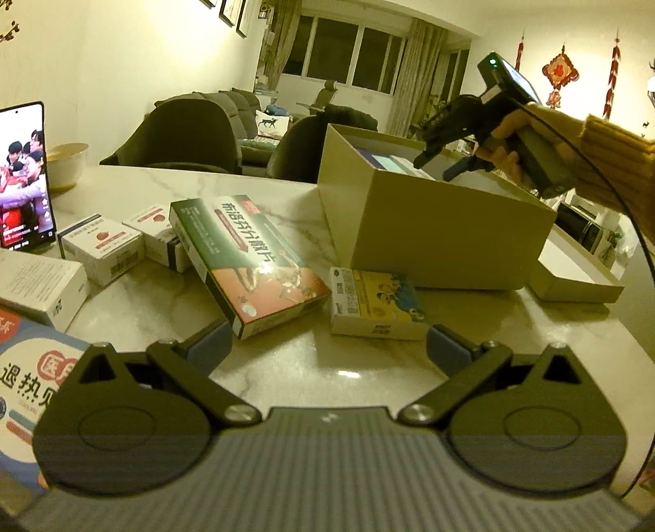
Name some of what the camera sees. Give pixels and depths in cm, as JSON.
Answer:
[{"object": "table", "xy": [287, 381], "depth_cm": 19.4}]

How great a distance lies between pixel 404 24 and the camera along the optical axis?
3.58m

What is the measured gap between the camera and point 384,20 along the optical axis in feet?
11.65

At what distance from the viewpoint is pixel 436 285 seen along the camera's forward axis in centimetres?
31.4

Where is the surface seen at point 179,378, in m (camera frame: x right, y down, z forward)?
(-0.041, 0.034, 0.070)

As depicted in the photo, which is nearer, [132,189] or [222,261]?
[222,261]

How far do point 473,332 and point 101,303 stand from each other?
1.118ft

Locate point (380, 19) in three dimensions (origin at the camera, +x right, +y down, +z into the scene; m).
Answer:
(0.747, -3.518, 3.543)

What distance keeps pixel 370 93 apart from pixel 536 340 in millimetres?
4795

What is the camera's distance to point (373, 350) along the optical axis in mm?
234

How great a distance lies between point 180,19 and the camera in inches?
44.21

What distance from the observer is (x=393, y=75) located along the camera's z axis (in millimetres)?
4154

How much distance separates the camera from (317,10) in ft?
11.37

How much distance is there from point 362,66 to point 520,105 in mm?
4727

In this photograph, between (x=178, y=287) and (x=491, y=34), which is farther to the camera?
(x=491, y=34)

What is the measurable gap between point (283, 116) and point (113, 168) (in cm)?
319.9

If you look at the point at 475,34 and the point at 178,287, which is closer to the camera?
the point at 178,287

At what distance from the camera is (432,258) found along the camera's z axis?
11.58 inches
